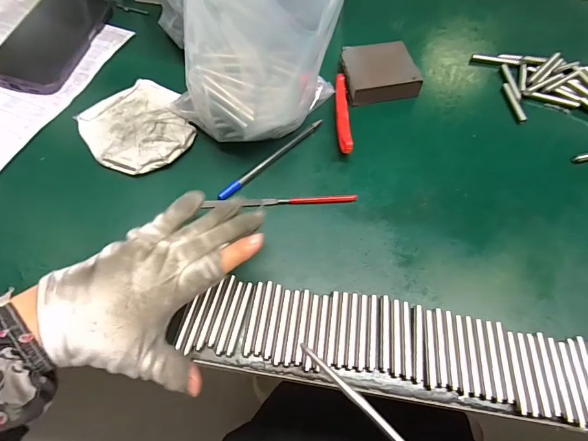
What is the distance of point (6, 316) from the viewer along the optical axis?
0.211 meters

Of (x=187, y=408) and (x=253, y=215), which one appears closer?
(x=253, y=215)

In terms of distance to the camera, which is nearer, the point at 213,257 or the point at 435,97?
the point at 213,257

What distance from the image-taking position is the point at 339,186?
0.361m

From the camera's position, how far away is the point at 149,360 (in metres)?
0.229

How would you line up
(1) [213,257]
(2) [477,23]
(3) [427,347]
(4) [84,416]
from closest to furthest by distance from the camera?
(1) [213,257]
(3) [427,347]
(2) [477,23]
(4) [84,416]

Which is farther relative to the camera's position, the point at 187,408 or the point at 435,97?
the point at 187,408

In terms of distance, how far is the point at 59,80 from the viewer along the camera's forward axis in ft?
1.376

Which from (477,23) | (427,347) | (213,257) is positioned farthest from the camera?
(477,23)

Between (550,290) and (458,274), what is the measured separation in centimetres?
8.1

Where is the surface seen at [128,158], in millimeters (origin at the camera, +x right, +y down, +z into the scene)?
(-160, -60, 353)

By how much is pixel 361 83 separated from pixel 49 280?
34.6 centimetres

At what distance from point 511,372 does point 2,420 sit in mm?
330

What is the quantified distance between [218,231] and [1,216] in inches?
9.02

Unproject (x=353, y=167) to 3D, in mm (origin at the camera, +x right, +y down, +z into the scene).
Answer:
(61, -54, 373)

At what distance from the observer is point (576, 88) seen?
0.426m

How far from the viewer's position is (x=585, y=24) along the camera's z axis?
513mm

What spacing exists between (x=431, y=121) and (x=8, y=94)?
473 millimetres

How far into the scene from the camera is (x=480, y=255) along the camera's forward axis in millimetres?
330

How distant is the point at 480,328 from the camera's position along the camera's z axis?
29.0 centimetres

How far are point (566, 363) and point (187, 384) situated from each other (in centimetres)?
28.1

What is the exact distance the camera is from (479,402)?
0.881 feet

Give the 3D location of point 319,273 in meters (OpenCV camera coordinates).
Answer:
(0.022, 0.046, 0.313)
